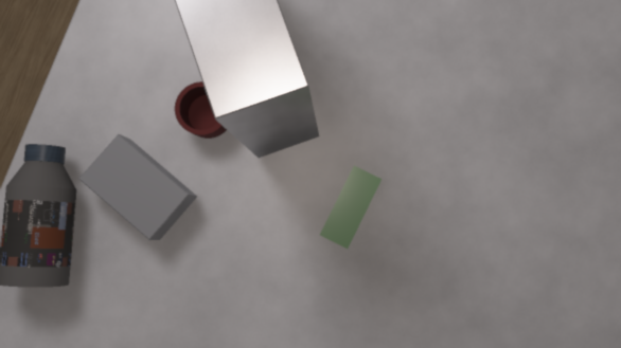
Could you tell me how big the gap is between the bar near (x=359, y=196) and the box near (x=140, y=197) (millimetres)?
106 mm.
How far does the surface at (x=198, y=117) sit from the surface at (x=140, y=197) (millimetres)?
84 mm.
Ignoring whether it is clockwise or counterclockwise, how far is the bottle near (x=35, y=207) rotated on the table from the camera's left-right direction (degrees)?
88°.
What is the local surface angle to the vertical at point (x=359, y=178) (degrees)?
90°.
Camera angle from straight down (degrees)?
5°.
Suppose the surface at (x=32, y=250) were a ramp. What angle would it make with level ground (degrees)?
17°.
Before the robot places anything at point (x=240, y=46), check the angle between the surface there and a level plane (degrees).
0°.
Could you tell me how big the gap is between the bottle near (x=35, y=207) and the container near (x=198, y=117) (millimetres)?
92 mm.
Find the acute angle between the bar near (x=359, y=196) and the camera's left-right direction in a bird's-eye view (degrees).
63°.
